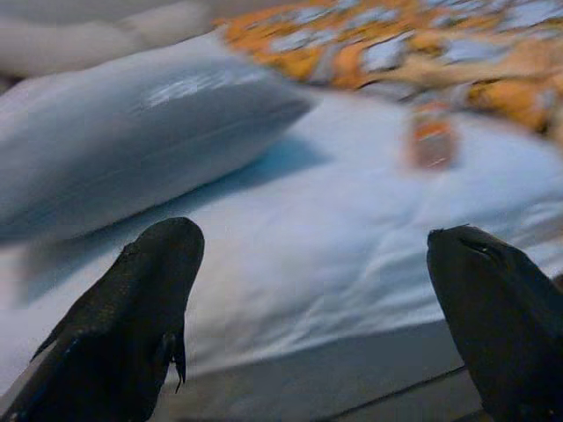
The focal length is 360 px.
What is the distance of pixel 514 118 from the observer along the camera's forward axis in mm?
501

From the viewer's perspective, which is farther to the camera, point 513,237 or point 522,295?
point 513,237

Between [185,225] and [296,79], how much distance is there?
0.709 m

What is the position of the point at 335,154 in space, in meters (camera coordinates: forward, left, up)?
(0.528, -0.074, 0.084)

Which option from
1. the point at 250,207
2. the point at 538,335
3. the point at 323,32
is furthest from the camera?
the point at 323,32

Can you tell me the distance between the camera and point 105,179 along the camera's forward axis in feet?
1.282

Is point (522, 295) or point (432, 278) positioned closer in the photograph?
point (522, 295)

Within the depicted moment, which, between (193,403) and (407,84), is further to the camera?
(407,84)

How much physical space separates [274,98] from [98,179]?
0.218 m

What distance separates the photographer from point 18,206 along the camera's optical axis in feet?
1.172

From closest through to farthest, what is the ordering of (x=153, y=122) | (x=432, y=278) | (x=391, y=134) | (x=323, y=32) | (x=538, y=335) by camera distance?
(x=538, y=335) → (x=432, y=278) → (x=153, y=122) → (x=391, y=134) → (x=323, y=32)

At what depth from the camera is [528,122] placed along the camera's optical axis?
483 millimetres

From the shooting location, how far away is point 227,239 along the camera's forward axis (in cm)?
43.2

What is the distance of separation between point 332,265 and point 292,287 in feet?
0.165

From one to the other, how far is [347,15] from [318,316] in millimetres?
1024

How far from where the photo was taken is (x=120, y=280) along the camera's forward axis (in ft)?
0.224

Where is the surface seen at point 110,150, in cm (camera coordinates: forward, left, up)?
(38.3, 18.3, 6.5)

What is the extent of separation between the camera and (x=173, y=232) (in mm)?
89

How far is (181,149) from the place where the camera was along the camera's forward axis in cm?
41.5

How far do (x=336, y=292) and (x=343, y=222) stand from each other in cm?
8.2

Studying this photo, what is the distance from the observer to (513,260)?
73 millimetres

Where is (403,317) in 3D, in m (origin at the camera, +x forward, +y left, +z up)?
(0.411, -0.134, -0.119)

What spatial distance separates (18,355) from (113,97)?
285 mm
